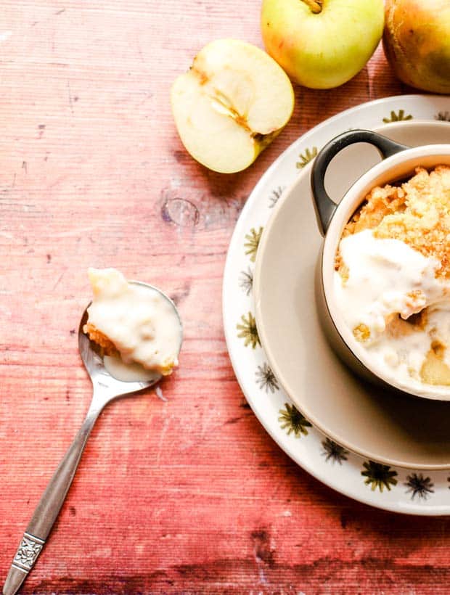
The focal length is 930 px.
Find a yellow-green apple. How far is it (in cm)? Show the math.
Position in the image: (230, 104)
Endpoints: (208, 167), (252, 45)
Apparent span = √((252 - 208)² + (167 - 45)²) = 130 px
Real span ≈ 6.2 cm
Depth = focal length · real span / apparent span = 930 · 6.2 / 130 = 44.4 cm
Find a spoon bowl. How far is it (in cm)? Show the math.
Position in the image: (99, 363)
Endpoints: (94, 397), (162, 292)
Apparent span = √((162 - 94)² + (397 - 292)²) = 125 px
Real span ≈ 6.2 cm
Depth = focal length · real span / apparent span = 930 · 6.2 / 125 = 46.1 cm
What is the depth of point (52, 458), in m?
0.46
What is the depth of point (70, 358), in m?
0.46
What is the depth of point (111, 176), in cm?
46.9
